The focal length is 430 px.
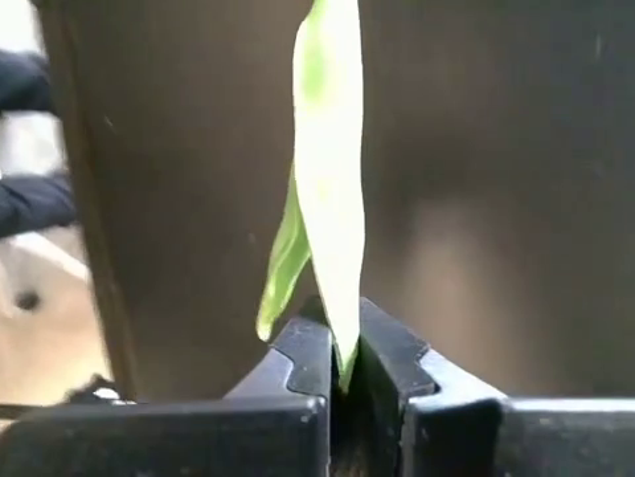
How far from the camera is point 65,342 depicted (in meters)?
1.44

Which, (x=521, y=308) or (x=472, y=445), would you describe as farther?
(x=521, y=308)

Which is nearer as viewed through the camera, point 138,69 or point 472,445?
point 472,445

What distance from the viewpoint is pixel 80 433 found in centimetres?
3.5

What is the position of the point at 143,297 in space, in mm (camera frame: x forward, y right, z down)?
(282, -116, 39)

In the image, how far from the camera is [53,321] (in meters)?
1.43

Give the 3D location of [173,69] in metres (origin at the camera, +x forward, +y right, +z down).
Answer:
(0.244, -0.083, -0.097)

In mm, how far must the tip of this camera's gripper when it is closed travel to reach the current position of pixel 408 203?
128

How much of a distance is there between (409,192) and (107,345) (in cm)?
23.0

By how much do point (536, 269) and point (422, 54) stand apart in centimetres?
11.9

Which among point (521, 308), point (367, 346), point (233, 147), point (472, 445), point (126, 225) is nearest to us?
point (472, 445)

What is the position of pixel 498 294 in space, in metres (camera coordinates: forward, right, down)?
(0.223, 0.092, 0.029)

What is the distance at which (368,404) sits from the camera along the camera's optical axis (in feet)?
0.26

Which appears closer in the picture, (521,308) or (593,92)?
(593,92)

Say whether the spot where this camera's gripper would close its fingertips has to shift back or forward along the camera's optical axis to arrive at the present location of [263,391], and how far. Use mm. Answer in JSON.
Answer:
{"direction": "back", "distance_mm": 49}

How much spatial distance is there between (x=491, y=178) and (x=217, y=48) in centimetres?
16.1

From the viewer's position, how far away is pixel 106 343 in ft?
0.97

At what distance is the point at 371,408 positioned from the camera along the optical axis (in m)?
0.08

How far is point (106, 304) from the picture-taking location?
28.9 cm

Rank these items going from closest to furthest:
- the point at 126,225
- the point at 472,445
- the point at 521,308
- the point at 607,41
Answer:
the point at 472,445
the point at 607,41
the point at 521,308
the point at 126,225

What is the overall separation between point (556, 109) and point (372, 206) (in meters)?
0.10

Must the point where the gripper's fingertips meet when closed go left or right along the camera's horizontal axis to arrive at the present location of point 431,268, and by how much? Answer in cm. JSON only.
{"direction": "right", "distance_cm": 5.3}

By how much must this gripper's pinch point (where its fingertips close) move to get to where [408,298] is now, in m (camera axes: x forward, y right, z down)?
(0.126, 0.042, 0.014)

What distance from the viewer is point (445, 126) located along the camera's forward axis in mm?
213

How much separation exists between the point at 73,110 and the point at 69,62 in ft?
0.09

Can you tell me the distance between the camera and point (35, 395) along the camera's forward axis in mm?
1530

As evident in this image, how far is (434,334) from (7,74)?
1009 millimetres
